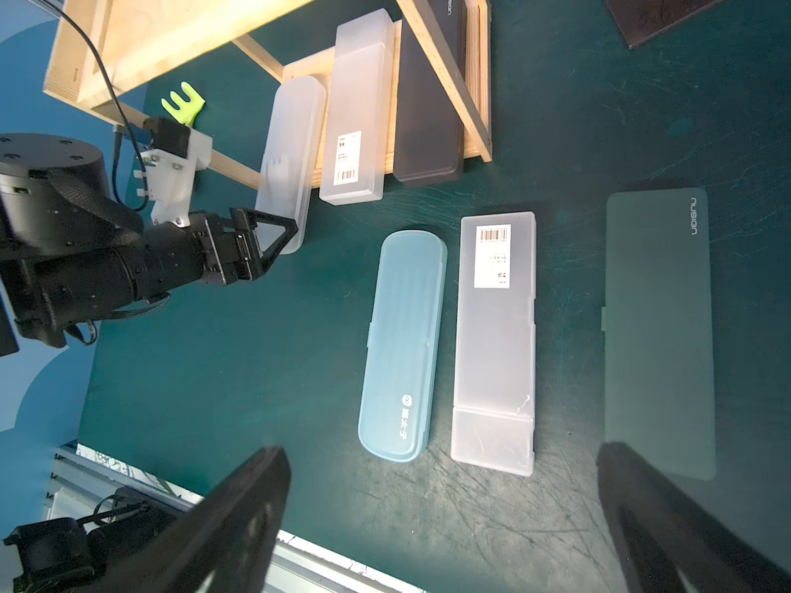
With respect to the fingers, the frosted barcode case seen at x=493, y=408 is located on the right.
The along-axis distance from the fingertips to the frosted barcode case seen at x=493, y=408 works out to 6 in.
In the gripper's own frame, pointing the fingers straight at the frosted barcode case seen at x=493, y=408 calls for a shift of 2 in to the right and 5 in down.
